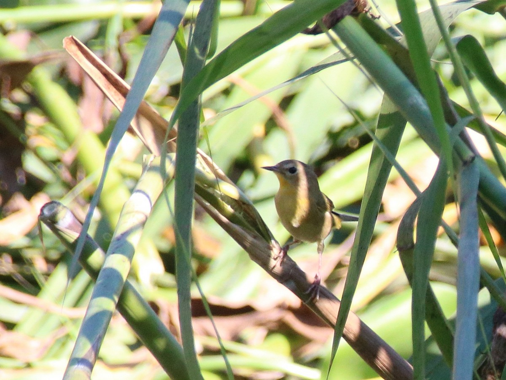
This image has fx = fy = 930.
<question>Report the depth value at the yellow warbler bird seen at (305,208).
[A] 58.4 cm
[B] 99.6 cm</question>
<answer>[A]</answer>
